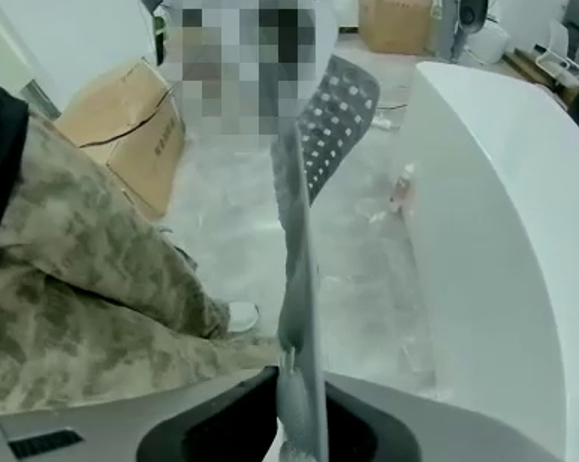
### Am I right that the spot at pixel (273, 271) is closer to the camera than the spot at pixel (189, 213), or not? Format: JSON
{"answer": true}

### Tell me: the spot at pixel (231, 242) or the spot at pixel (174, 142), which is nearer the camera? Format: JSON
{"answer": "spot at pixel (231, 242)"}

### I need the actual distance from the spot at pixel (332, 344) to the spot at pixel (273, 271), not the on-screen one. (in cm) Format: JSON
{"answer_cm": 39.1}

